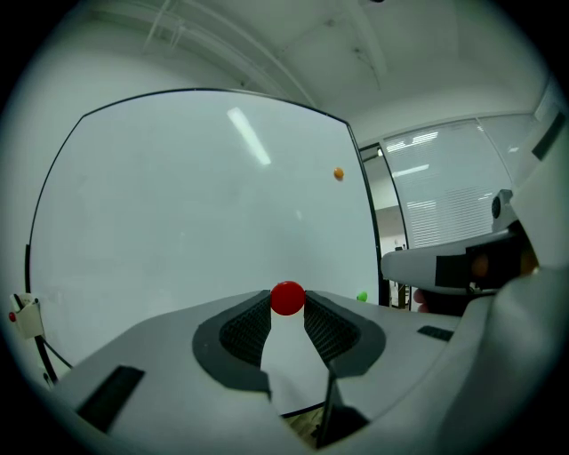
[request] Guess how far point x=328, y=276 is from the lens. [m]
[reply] About 0.251 m.
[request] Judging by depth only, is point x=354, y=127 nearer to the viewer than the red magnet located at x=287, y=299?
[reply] no
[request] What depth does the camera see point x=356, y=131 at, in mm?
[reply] That's 1325 mm.
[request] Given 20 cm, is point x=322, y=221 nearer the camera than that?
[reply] no
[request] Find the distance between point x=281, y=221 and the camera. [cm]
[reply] Roughly 24.7 cm.
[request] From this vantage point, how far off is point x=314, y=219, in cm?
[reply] About 27.0 cm from the camera.
